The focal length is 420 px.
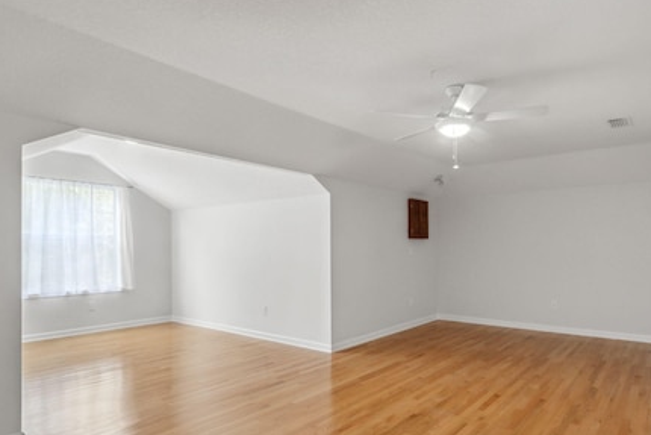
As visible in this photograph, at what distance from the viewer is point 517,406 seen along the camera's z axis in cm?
316

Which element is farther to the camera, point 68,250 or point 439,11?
point 68,250

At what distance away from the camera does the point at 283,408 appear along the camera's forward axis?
342cm

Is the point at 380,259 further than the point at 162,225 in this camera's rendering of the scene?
No

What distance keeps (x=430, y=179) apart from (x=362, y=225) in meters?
1.33

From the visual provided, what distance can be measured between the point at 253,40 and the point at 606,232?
541 centimetres

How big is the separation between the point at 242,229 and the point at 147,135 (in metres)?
2.94

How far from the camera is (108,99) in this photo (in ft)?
10.7

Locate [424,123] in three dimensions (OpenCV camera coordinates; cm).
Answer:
(97, -88, 400)

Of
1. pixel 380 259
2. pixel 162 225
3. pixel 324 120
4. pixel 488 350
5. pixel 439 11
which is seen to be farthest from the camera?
pixel 162 225

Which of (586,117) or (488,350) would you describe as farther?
(488,350)

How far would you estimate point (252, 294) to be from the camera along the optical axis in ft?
21.1

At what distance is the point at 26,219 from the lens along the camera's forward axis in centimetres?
646

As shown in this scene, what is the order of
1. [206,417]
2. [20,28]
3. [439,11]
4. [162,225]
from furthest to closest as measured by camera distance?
[162,225] → [206,417] → [20,28] → [439,11]

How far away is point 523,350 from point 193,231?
222 inches

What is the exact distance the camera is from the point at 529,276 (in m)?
6.15

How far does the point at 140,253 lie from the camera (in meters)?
7.63

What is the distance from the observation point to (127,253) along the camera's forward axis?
24.3 ft

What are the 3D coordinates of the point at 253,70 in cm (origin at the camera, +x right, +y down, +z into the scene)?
(-45, -96, 297)

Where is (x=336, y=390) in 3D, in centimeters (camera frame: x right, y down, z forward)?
(12, 162, 379)

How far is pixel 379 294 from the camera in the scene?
6.07 meters

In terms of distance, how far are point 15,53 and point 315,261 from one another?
3.59m

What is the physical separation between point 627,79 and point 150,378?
502cm
